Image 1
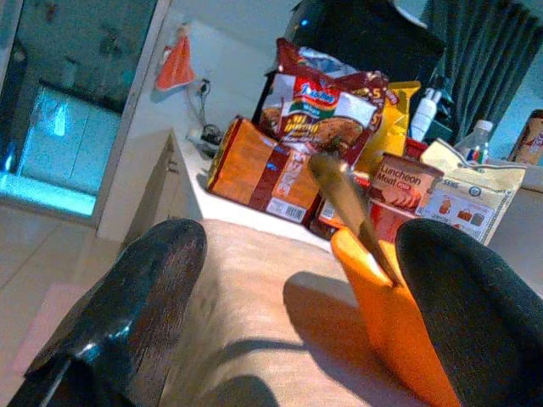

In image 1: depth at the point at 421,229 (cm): 9
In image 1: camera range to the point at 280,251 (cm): 36
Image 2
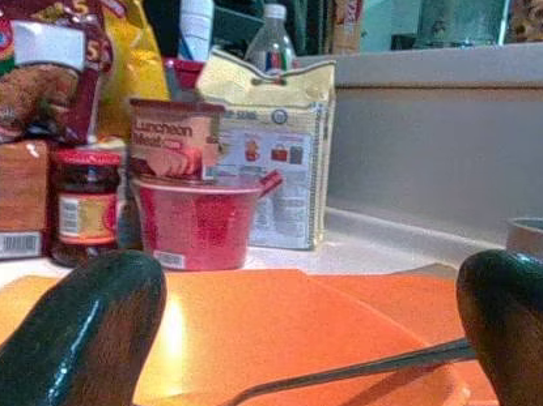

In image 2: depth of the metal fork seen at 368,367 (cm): 21
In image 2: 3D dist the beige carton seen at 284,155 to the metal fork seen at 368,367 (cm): 41
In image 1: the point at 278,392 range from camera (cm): 15
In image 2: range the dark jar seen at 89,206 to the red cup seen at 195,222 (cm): 10
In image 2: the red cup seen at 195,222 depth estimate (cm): 49
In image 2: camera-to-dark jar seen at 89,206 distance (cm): 49
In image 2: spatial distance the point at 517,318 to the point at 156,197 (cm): 44
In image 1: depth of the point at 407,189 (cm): 52
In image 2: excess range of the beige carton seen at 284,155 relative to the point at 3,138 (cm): 11
